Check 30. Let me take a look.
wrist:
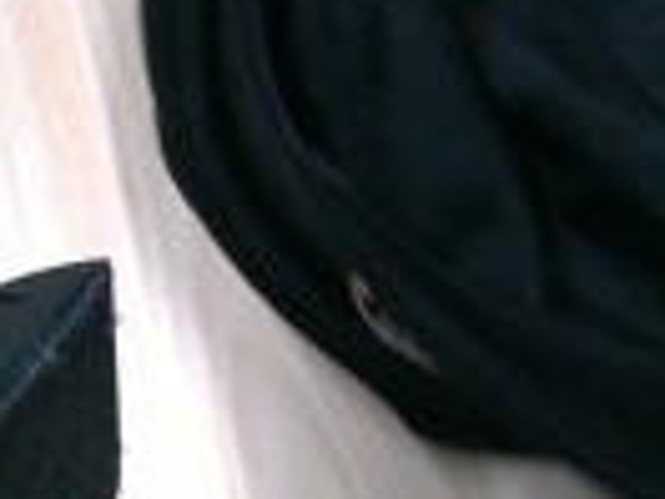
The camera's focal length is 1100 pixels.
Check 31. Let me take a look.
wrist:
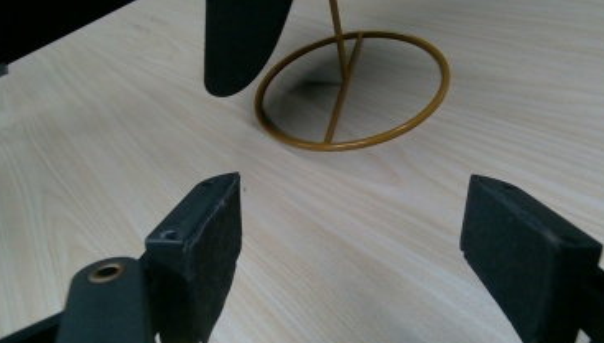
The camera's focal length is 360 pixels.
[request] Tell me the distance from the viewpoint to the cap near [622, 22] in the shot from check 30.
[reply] It's roughly 9.9in from the lens.
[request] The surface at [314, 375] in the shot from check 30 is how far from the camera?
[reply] Around 9.2in.
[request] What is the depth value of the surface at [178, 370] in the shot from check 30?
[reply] Maybe 9.3in.
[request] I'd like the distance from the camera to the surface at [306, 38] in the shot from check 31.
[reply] 14.5in from the camera.
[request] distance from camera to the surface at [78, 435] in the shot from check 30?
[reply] I'd estimate 3.5in.
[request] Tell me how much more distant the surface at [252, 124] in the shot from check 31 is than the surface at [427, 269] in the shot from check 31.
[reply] That's about 4.6in.
